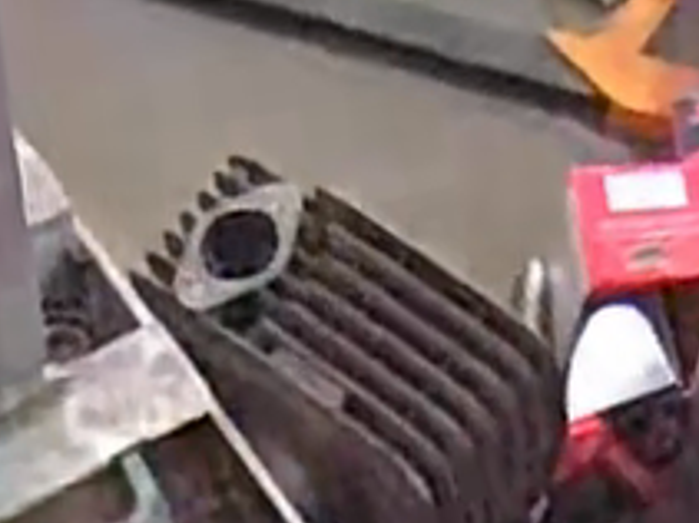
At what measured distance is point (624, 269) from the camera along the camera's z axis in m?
0.747

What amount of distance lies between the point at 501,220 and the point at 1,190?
0.395 meters

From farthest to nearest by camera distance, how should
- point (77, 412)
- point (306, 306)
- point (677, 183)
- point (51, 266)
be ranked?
point (677, 183) > point (306, 306) > point (51, 266) > point (77, 412)

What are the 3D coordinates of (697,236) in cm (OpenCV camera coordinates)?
(13.5, -1.0, 76.0)

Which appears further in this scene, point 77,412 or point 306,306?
point 306,306

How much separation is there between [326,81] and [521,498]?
0.267 m

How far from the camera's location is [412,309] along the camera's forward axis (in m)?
0.680

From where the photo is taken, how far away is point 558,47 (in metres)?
0.910

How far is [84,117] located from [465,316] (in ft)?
0.744

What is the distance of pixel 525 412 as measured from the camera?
680 mm

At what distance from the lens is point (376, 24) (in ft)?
3.051

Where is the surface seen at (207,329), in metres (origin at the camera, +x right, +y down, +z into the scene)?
(-0.050, 0.024, 0.689)

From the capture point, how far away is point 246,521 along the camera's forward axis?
0.603 metres

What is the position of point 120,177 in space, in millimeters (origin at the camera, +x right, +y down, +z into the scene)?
(-91, -34, 789)

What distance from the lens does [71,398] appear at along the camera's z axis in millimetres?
560

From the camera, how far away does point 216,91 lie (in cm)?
86.1

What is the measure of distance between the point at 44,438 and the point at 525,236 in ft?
1.161

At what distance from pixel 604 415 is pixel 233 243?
5.90 inches

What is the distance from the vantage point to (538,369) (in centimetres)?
68.0

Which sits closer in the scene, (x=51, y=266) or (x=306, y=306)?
(x=51, y=266)

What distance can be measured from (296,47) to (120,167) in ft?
0.468

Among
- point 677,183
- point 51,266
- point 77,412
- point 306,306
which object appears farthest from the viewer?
point 677,183
